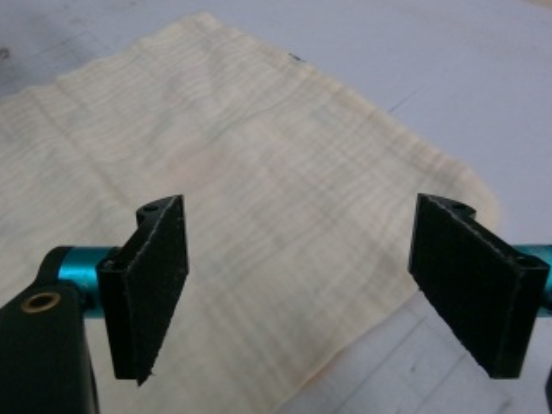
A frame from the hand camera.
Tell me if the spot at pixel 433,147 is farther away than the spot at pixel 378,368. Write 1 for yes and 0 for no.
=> 1
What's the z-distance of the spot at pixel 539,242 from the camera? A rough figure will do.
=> 7 in
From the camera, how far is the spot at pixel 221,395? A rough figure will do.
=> 6 in
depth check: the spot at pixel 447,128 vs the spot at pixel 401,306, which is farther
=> the spot at pixel 447,128
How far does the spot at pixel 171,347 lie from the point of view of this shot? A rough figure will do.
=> 6 in
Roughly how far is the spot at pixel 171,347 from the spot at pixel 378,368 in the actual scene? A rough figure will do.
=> 3 in
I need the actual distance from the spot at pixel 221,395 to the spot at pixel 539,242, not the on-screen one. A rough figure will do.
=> 6 in
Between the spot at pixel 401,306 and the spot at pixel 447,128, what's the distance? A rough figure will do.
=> 5 in
